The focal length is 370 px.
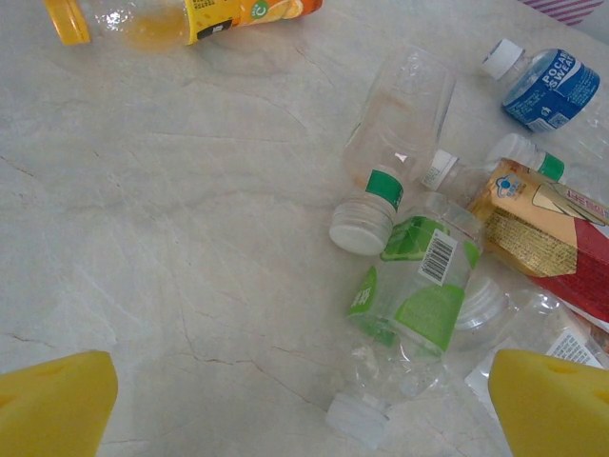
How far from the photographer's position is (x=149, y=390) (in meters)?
0.218

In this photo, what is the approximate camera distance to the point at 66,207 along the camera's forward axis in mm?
238

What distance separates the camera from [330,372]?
24.8 cm

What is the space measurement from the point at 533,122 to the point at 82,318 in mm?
403

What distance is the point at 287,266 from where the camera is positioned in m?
0.263

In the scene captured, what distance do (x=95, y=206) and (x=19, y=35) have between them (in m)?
0.143

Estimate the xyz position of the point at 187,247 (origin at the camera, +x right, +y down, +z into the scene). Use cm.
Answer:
(-7.4, 1.2, 25.0)

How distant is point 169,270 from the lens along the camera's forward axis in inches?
9.53

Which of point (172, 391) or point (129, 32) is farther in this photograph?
point (129, 32)

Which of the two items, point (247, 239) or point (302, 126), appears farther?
point (302, 126)

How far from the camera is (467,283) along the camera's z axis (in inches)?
9.25

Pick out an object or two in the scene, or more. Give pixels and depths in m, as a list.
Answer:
- green-labelled bottle (419,295): 0.218 m

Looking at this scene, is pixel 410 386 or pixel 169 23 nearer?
pixel 410 386

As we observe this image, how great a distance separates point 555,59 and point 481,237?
0.641 ft

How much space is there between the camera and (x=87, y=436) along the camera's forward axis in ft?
0.268

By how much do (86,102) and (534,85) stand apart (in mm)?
365

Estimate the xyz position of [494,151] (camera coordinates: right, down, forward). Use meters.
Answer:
(0.169, -0.068, 0.322)

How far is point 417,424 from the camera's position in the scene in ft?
0.824
